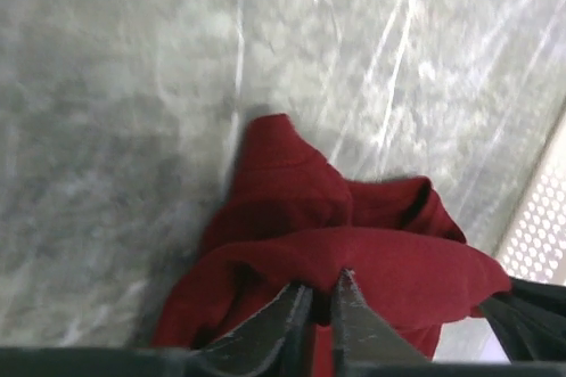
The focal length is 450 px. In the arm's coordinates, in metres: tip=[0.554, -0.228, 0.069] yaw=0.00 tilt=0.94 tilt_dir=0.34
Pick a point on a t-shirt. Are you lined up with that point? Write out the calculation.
T-shirt: at (357, 247)
Going straight down, the gripper lands at: (243, 229)
Error right in the image ≈ 0.019 m
Error up in the image ≈ -0.001 m
Image right, in the arm's axes = (cos(yaw), sin(yaw)) = (cos(0.00), sin(0.00)) = (1.000, 0.000)
Image up, in the arm's axes = (-sin(yaw), cos(yaw)) = (0.000, 1.000)
Move = error right * image right + error up * image up = 0.019 * (1.000, 0.000) + (-0.001) * (0.000, 1.000) = (0.019, -0.001) m
Goal = tip + move = (0.554, -0.228) + (0.019, -0.001) = (0.573, -0.229) m
Length of the move = sqrt(0.019^2 + (-0.001)^2) = 0.019 m
Lined up (within 0.02 m)? 0.019 < 0.02, so yes
